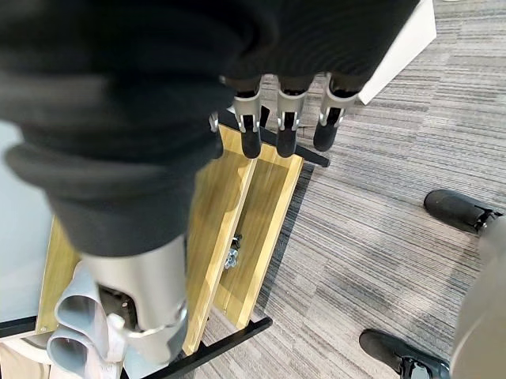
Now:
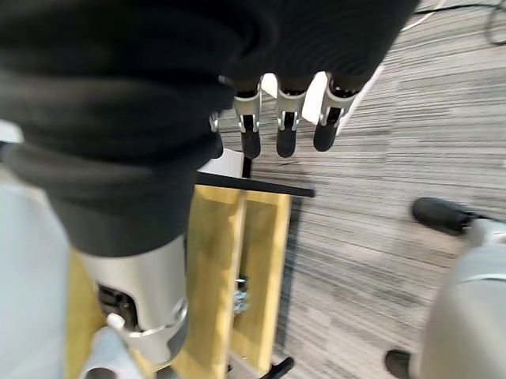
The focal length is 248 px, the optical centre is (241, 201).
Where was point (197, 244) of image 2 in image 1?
[198, 192]
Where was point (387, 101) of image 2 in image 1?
[432, 75]
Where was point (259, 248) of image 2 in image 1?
[259, 209]
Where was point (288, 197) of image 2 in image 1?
[301, 162]
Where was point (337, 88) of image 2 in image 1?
on the gripper
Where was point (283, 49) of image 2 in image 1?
on the gripper
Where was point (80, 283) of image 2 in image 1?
hidden
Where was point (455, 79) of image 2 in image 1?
out of view
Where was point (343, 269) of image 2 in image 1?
[340, 244]
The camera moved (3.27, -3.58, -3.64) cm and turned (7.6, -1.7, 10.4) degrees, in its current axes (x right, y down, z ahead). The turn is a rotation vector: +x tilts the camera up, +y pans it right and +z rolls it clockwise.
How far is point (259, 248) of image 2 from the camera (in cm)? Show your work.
Match in image 1: (259, 209)
Lens distortion: small
Without the rotation = (259, 209) rotated by (-7.6, 1.7, -10.4) degrees = (271, 238)
Disparity in x = 271 - 259 = 12 px
Pixels from centre = 271 - 241 = 30 px
Depth = (focal length * move right - pixels from centre * move ahead) / disparity = (248 * 3.27 - 30 * (-3.64)) / 12 = (810.96 - (-109.2)) / 12 = 920.16 / 12 = 76.7 cm
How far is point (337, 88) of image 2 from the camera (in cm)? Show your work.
Match in image 1: it moves with the camera, so can't triangulate
Estimated depth ~ 11.2 cm
